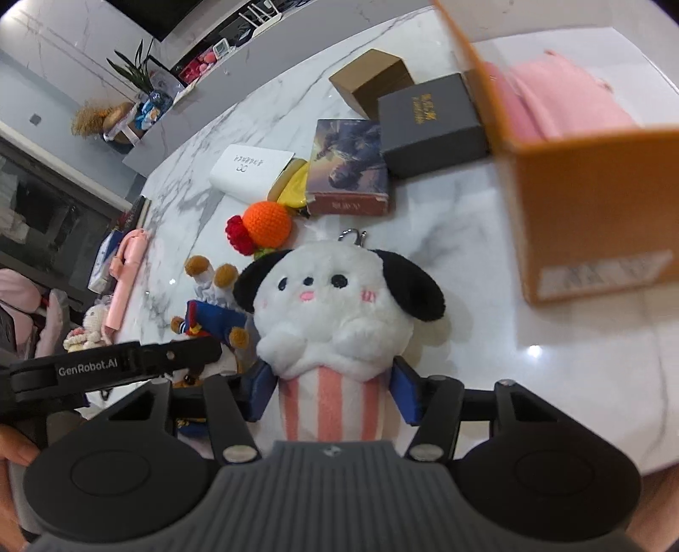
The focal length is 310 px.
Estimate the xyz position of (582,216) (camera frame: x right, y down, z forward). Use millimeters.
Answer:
(78, -22, 76)

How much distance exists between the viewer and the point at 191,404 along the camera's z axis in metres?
0.080

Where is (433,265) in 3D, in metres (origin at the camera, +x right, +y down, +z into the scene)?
(0.060, -0.012, 0.185)

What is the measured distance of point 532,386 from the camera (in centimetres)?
13.0

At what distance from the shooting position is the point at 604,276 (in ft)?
0.351

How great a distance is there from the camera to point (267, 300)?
0.431 ft

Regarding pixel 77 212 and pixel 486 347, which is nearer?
pixel 486 347

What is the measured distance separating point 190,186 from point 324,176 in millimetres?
344

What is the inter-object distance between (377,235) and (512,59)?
22.1 cm

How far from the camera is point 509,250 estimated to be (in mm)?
162

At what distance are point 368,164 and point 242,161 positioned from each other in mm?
166

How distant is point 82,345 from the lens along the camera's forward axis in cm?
37.7

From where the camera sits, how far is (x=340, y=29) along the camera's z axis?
1178mm

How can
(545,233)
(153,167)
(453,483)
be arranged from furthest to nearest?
(153,167), (545,233), (453,483)

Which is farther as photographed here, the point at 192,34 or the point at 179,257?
the point at 192,34

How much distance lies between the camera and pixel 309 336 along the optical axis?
117 mm

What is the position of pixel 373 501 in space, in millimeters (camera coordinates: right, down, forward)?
(6, 35, 43)

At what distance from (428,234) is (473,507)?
0.174 meters

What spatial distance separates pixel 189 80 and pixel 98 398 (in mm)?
1945

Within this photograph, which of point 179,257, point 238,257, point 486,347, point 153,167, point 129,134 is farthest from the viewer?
point 153,167

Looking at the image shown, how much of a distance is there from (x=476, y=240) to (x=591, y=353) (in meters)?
0.095

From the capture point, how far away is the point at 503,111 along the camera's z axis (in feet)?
0.222
